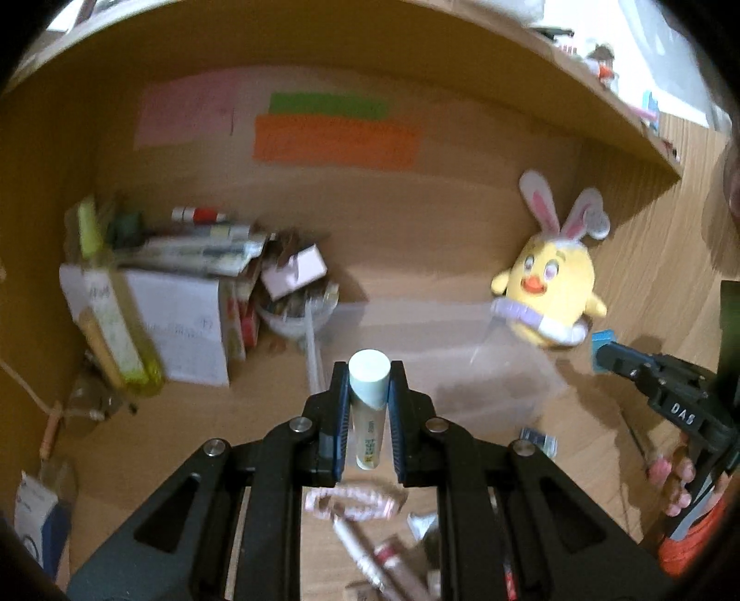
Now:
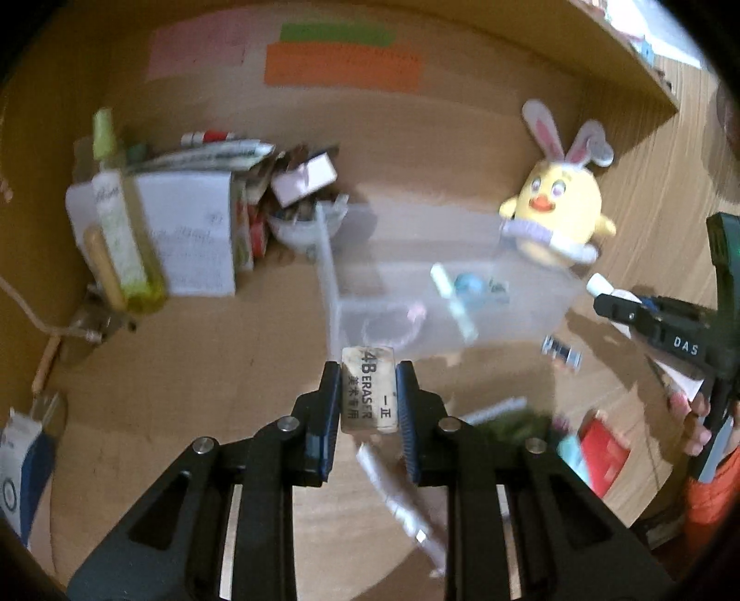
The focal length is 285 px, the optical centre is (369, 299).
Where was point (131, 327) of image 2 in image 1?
[131, 410]
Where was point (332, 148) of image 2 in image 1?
[322, 234]
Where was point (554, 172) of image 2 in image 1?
[548, 251]
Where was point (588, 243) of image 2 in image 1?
[578, 321]
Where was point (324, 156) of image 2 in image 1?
[314, 248]
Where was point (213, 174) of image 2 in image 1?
[202, 281]
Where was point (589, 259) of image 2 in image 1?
[577, 339]
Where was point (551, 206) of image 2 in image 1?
[543, 288]
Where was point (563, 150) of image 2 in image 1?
[559, 224]
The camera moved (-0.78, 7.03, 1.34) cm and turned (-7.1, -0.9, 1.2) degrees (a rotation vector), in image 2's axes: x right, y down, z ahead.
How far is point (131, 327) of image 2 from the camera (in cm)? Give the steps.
In image 1: (131, 410)
Lens distortion: too large to triangulate
Depth ~ 22.0 cm
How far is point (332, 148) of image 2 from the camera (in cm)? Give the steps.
In image 1: (322, 234)
Lens distortion: too large to triangulate
Depth ~ 31.6 cm
